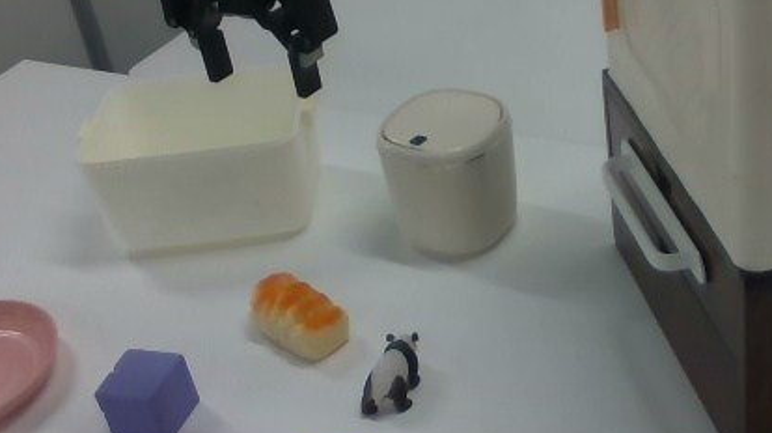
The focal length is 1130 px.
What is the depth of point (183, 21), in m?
0.872
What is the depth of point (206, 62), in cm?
87.6
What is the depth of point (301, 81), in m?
0.830
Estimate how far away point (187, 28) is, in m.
0.866
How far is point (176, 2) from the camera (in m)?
0.859
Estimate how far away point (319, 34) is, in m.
0.802
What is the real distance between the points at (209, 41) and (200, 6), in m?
0.042
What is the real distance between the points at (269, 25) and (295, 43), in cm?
2.3
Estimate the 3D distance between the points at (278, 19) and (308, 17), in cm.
3.0
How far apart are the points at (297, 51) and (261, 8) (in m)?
0.039
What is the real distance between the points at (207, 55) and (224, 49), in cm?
1.8
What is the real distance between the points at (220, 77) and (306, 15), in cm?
13.2
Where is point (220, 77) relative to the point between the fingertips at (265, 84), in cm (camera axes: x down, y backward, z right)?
-0.8, -1.9, -3.9
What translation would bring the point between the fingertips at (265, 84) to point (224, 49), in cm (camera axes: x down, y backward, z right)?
-2.9, -1.8, -3.5
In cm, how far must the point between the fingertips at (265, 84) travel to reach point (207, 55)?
5.1
